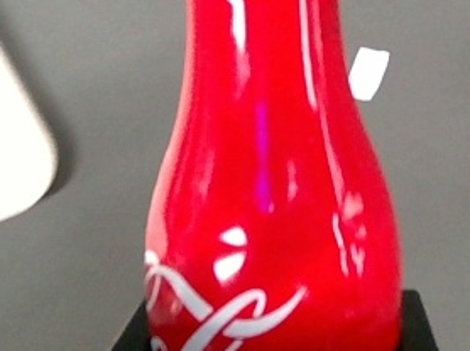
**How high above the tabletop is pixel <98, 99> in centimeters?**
0.0

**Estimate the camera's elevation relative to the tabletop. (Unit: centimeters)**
35.4

